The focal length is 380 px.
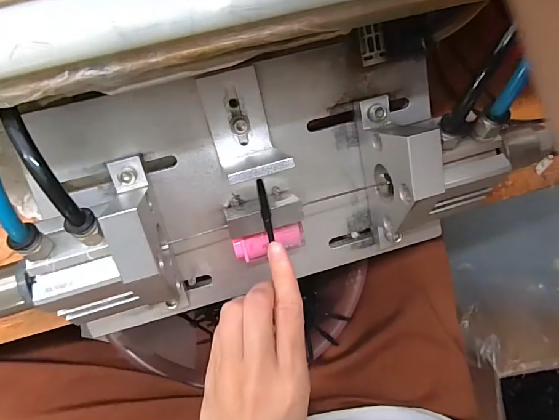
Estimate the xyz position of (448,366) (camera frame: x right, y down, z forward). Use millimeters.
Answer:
(189, 175, 436)

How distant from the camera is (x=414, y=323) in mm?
446

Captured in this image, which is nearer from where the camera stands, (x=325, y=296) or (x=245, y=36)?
(x=245, y=36)

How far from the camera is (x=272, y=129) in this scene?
0.260 metres

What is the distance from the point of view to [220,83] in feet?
0.782

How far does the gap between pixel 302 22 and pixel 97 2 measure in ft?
0.278

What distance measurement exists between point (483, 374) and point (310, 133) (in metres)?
0.548

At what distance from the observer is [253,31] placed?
16.6 centimetres

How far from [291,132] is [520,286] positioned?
75.4cm

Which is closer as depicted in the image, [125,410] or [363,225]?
[363,225]

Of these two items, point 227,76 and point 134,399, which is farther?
point 134,399

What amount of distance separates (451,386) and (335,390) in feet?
0.416

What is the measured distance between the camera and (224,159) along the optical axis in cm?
25.2

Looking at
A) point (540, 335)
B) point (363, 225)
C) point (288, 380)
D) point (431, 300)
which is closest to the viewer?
point (288, 380)

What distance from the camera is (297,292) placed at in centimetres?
23.5

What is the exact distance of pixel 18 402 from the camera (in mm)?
355

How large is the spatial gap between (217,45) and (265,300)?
13.9 cm

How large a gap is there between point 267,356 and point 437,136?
15.3 cm

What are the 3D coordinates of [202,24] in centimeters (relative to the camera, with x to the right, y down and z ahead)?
(-3.2, -7.6, 15.6)

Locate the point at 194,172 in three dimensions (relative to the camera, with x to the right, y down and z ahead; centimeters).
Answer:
(-5.8, -2.6, 25.7)

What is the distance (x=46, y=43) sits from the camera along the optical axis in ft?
0.480

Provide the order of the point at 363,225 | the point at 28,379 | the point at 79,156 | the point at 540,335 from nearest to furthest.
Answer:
the point at 79,156, the point at 363,225, the point at 28,379, the point at 540,335

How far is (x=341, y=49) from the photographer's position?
0.837 ft
